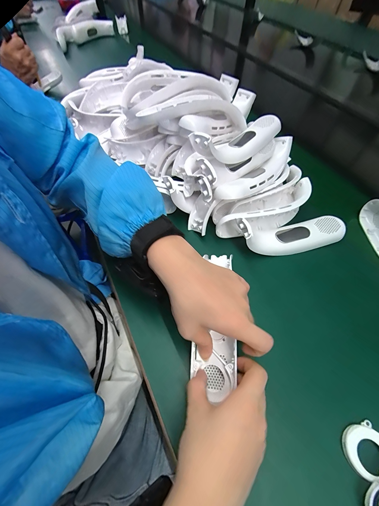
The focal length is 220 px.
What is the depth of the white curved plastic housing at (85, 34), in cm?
92.6
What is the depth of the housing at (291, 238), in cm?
35.9
